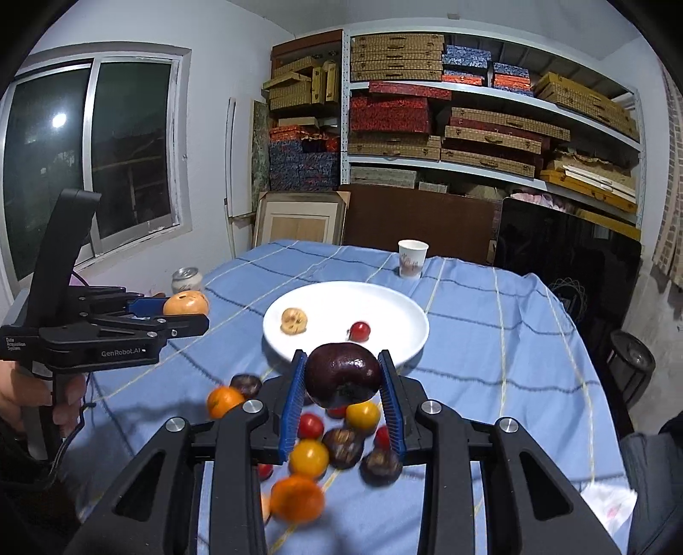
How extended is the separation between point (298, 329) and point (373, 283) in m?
0.259

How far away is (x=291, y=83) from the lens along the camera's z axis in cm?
133.9

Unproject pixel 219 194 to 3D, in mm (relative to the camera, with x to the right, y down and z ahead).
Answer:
(-779, -608, 1447)

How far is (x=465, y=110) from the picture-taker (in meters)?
1.078

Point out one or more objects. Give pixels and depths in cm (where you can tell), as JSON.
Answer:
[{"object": "dark purple plum", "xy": [344, 376], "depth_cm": 10.2}, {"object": "crumpled tissue", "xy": [606, 508]}]

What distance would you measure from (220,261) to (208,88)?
45.48 inches

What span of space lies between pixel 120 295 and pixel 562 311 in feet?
2.479

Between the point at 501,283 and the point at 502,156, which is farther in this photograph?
the point at 502,156

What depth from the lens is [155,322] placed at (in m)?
0.147

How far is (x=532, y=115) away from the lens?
95.3 centimetres

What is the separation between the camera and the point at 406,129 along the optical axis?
1.135 metres

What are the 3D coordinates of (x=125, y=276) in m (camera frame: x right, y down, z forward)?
(-1.122, -0.076, 1.014)

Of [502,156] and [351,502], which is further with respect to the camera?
[502,156]

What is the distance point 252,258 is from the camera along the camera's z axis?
0.710m

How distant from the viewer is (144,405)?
9.98 inches

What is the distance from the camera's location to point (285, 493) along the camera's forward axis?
0.536 ft

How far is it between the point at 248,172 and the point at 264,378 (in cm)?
164.9
